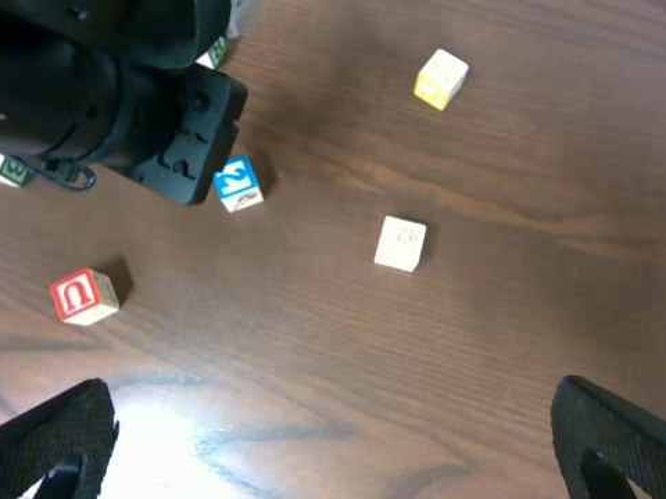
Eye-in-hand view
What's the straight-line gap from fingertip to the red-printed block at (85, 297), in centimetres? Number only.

28.3

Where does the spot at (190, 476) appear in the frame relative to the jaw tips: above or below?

below

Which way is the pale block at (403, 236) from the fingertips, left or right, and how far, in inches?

right: 2.1

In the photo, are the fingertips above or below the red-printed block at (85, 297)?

below

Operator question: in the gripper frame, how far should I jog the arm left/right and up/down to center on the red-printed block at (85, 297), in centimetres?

left: 17.3 / down: 9.4

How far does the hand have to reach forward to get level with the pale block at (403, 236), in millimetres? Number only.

228

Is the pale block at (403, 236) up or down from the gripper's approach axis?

down

